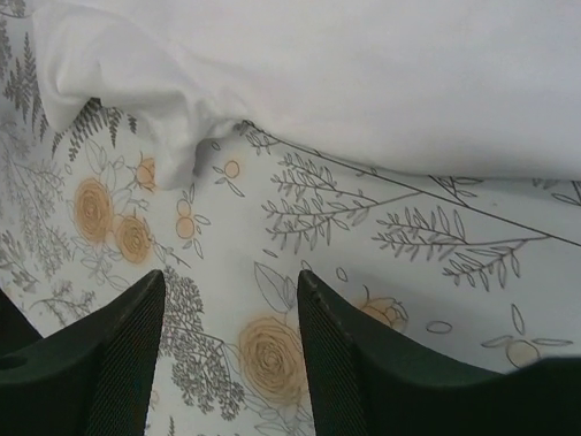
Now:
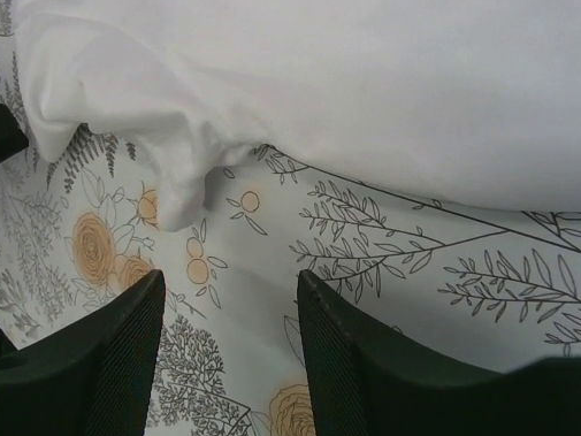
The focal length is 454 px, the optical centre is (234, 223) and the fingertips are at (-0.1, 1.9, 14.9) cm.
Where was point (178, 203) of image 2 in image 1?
[174, 166]
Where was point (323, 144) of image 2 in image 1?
[294, 123]
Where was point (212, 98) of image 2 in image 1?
[206, 81]
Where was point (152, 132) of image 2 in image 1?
[155, 108]
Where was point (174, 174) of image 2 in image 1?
[171, 142]
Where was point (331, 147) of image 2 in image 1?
[300, 126]
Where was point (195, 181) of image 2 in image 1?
[188, 148]
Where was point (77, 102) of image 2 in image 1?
[93, 80]
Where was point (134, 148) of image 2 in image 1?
[135, 123]
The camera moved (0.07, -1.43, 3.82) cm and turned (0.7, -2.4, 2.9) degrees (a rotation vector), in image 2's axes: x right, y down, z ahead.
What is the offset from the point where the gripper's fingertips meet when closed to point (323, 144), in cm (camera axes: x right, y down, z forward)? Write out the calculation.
Match in image 1: (294, 123)
Lens distortion: small
Corrected for the turn = (294, 123) rotated by (-0.7, 2.4, -2.9) degrees = (308, 125)
Parallax in y = 125 - 144 = -19 px
Pixels from centre = 125 - 223 = -98 px
Depth = (focal length * move down - pixels from centre * move ahead) / parallax = (454 * (-1.43) - (-98) * 3.82) / (-19) = (-649.22 - (-374.36)) / (-19) = -274.86 / (-19) = 14.5 cm
Right of the camera = (x - centre x) * depth / focal length = (323 - 234) * 14.5 / 454 = 2.8 cm
Down from the camera = (y - centre y) * depth / focal length = (144 - 223) * 14.5 / 454 = -2.5 cm
Offset = (right, down, depth) - fingertips = (2.8, -2.5, 14.5) - (-0.1, 1.9, 14.9) = (2.9, -4.4, -0.4) cm
If I closed now, would that point be between the fingertips? no
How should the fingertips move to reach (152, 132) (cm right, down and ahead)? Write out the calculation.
Match in image 1: (155, 108)
Lens distortion: small
Corrected for the turn = (155, 108) rotated by (-0.7, 2.4, -2.9) degrees = (169, 118)
Parallax in x = 169 - 152 = 17 px
Pixels from centre = 169 - 234 = -65 px
Depth = (focal length * move right - pixels from centre * move ahead) / parallax = (454 * 0.07 - (-65) * 3.82) / 17 = (31.78 - (-248.3)) / 17 = 280.08 / 17 = 16.5 cm
Right of the camera = (x - centre x) * depth / focal length = (152 - 234) * 16.5 / 454 = -3.0 cm
Down from the camera = (y - centre y) * depth / focal length = (132 - 223) * 16.5 / 454 = -3.3 cm
Offset = (right, down, depth) - fingertips = (-3.0, -3.3, 16.5) - (-0.1, 1.9, 14.9) = (-2.9, -5.2, 1.6) cm
If I closed now, would that point be between the fingertips? no
